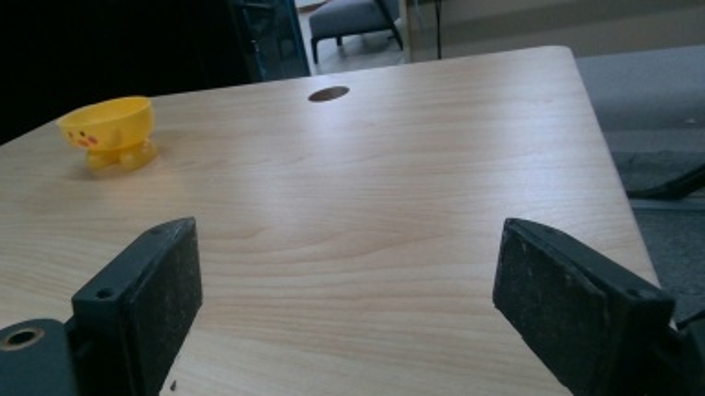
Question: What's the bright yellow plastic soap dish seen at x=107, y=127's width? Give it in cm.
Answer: 8.8

